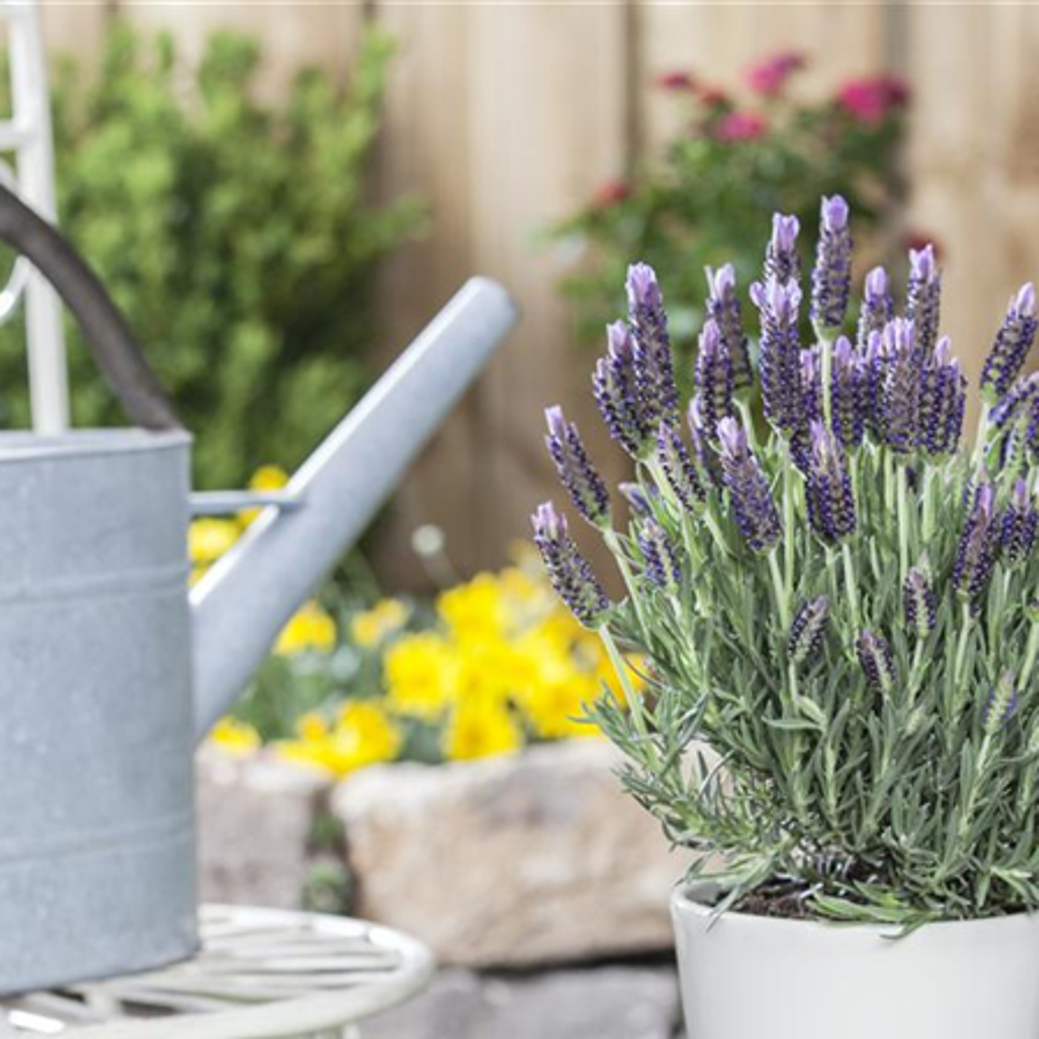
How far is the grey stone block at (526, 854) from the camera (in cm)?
414.9
